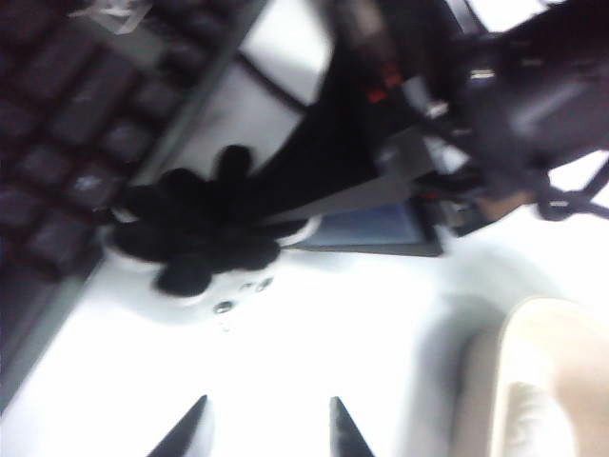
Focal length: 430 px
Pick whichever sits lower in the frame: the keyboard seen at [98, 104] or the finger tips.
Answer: the finger tips
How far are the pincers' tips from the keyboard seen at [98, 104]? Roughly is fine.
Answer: approximately 6 inches
